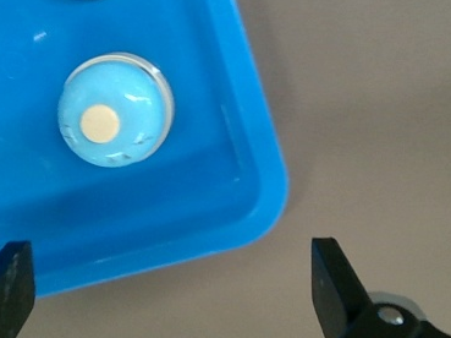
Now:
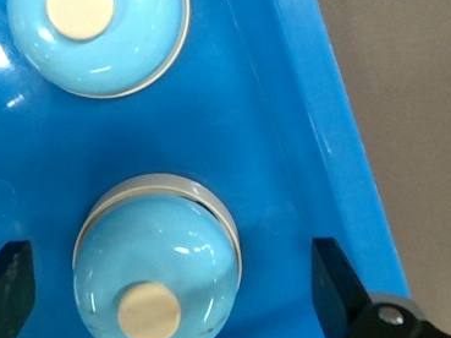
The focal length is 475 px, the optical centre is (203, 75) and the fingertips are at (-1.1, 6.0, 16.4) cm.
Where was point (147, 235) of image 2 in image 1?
[103, 79]
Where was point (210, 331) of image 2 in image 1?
[141, 143]
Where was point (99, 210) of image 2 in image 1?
[79, 71]
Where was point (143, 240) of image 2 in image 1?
[100, 82]
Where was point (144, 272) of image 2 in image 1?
[99, 100]
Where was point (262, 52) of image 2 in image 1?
out of view
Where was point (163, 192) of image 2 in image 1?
[120, 60]
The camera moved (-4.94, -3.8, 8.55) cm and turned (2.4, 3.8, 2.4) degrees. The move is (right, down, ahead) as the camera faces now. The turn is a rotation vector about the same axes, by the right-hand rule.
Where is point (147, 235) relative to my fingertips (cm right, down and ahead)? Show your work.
In image 1: (103, 79)
Lens distortion: small
Without the rotation = (103, 79) rotated by (-2.4, -3.8, -2.4) degrees = (70, 104)
Shift in y = 104 - 235 = -131 px
Pixels from centre = 104 - 75 = 29 px
Depth = (focal length * move down - pixels from centre * move ahead) / shift = (475 * (-3.8) - 29 * 8.55) / (-131) = (-1805 - 247.95) / (-131) = -2052.95 / (-131) = 15.7 cm
Right of the camera = (x - centre x) * depth / focal length = (147 - 203) * 15.7 / 475 = -1.9 cm
Down from the camera = (y - centre y) * depth / focal length = (235 - 75) * 15.7 / 475 = 5.3 cm
From the fingertips = (right, down, depth) - fingertips = (-1.9, 5.3, 15.7) - (-1.1, 6.0, 16.4) = (-0.8, -0.7, -0.7) cm
If I closed now, would that point be between the fingertips? yes
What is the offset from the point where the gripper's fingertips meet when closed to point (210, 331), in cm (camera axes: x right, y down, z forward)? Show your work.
In image 1: (141, 143)
Lens distortion: small
Without the rotation = (141, 143) rotated by (-2.4, -3.8, -2.4) degrees = (111, 168)
Shift in y = 168 - 331 = -163 px
Pixels from centre = 168 - 75 = 93 px
Depth = (focal length * move down - pixels from centre * move ahead) / shift = (475 * (-3.8) - 93 * 8.55) / (-163) = (-1805 - 795.15) / (-163) = -2600.15 / (-163) = 16.0 cm
Right of the camera = (x - centre x) * depth / focal length = (210 - 203) * 16.0 / 475 = 0.2 cm
Down from the camera = (y - centre y) * depth / focal length = (331 - 75) * 16.0 / 475 = 8.6 cm
From the fingertips = (right, down, depth) - fingertips = (0.2, 8.6, 16.0) - (-1.1, 6.0, 16.4) = (1.3, 2.6, -0.4) cm
If I closed now, would that point be between the fingertips? no
